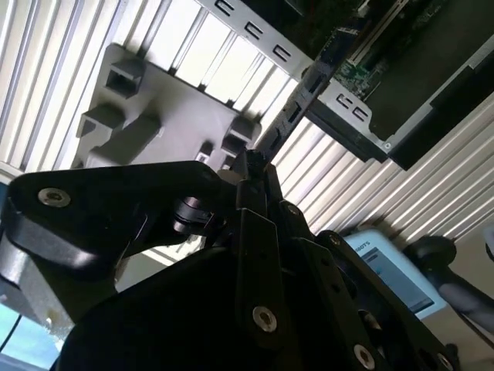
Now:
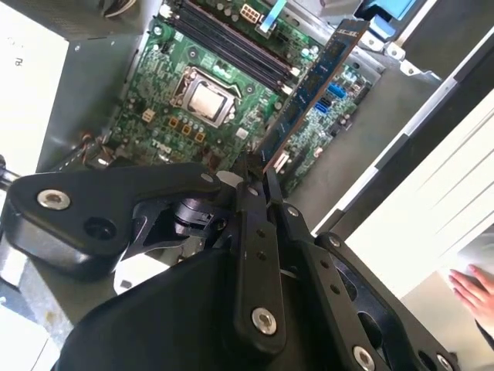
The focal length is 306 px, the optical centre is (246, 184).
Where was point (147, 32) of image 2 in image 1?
out of view
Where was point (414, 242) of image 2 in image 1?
out of view
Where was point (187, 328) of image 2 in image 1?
on the gripper
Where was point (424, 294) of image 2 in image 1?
hidden
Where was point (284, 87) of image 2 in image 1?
out of view
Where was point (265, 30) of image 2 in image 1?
out of view
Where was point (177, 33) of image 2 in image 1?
out of view
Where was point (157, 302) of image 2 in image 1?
on the gripper
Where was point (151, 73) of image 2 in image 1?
out of view
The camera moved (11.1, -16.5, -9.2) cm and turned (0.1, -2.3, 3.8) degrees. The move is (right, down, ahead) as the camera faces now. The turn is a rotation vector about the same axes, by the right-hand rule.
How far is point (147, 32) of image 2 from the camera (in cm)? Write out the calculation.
In image 1: out of view, so can't triangulate
Depth ≈ 34.3 cm
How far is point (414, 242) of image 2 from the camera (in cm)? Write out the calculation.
In image 1: out of view, so can't triangulate
Depth ≈ 47.6 cm
